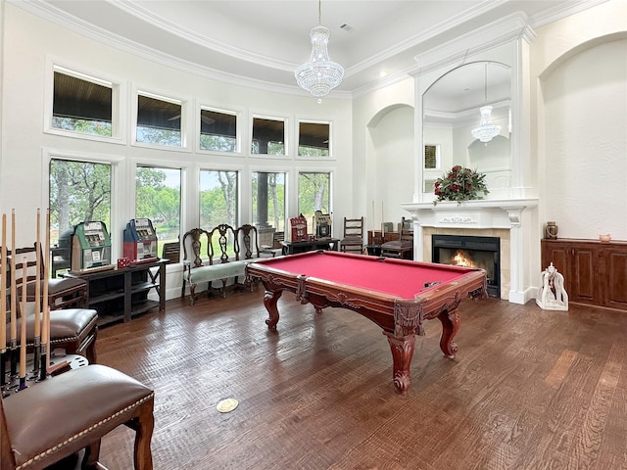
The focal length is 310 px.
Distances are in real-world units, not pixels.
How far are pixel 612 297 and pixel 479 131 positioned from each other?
3.08 metres

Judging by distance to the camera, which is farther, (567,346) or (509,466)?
(567,346)

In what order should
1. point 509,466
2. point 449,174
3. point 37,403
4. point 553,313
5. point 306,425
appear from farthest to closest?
point 449,174, point 553,313, point 306,425, point 509,466, point 37,403

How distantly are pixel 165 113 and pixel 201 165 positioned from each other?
1.05 m

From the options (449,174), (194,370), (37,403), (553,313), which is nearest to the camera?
(37,403)

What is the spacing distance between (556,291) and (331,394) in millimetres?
3962

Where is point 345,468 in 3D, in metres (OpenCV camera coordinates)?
(0.17, 1.28, 1.70)

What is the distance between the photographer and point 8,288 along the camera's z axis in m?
3.02

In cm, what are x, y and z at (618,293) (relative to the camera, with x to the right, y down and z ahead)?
(419, 80, 424)

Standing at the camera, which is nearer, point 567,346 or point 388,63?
point 567,346

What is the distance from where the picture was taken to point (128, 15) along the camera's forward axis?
4184mm

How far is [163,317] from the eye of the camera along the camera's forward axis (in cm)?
430

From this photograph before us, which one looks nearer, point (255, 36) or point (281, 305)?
point (281, 305)

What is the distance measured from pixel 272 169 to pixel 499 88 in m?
4.32

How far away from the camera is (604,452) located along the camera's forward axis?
1782mm

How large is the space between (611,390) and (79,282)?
5.11 meters

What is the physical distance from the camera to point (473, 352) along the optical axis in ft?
10.1

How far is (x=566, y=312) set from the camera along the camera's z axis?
424 centimetres

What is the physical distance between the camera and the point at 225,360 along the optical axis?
9.79 feet

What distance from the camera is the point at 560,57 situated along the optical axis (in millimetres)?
4605

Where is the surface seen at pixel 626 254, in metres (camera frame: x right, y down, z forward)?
(4.21, 0.26, 4.16)

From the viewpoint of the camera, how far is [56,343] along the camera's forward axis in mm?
2188

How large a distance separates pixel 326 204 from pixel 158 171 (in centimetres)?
372
